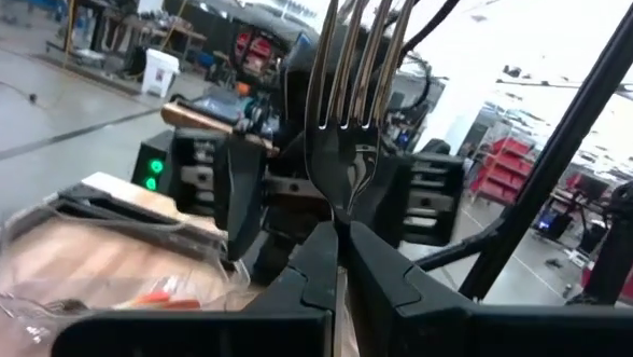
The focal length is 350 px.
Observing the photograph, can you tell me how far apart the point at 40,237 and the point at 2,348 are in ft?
0.646

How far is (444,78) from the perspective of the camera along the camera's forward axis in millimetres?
5003

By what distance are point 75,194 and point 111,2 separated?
211.69 inches

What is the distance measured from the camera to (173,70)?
4.790 meters

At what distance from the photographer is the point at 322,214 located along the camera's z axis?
9.34 inches

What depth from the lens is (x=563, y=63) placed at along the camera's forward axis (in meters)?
4.628

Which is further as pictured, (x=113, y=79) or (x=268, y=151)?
(x=113, y=79)

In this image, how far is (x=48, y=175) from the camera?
221.7 centimetres

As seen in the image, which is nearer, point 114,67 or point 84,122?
point 84,122

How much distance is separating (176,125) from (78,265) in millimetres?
1174

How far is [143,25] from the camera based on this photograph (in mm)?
4860

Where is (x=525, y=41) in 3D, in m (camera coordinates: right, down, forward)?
(2.789, -1.822, 4.670)

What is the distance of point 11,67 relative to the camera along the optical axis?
12.249 ft

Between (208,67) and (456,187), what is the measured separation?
5.280 m

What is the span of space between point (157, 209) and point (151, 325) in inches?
27.46

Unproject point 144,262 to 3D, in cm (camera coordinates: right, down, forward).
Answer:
(-27.0, 13.2, 53.9)

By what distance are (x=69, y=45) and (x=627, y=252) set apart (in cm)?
602.9

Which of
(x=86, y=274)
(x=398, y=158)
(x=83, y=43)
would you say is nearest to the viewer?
(x=398, y=158)

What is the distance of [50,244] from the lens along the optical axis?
1.604 feet

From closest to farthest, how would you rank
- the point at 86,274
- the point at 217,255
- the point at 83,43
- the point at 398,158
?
the point at 398,158, the point at 86,274, the point at 217,255, the point at 83,43

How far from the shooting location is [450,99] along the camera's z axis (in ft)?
16.533

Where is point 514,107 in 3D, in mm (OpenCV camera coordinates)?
(2771, -998, 4928)

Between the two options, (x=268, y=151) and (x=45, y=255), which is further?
(x=45, y=255)
